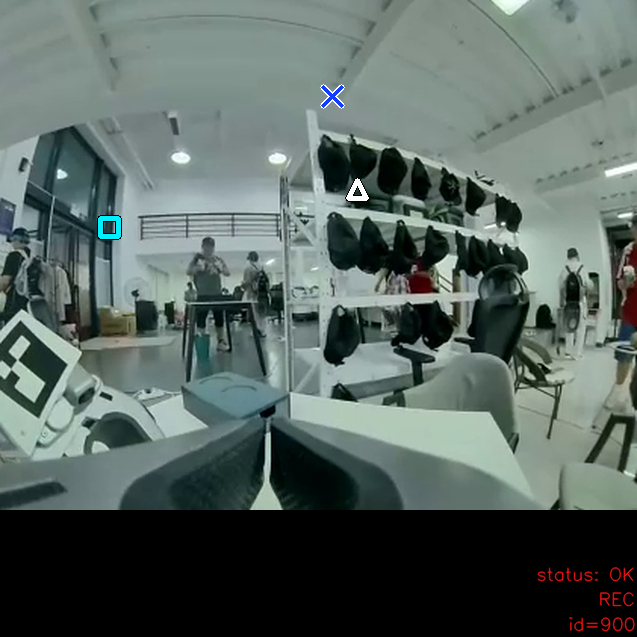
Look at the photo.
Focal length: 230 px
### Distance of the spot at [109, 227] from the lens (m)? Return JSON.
{"value_m": 4.45}

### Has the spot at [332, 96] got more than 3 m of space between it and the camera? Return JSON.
{"value": false}

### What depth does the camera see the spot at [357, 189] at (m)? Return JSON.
{"value_m": 1.39}

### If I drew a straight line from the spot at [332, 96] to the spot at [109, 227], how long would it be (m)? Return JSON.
{"value_m": 5.99}

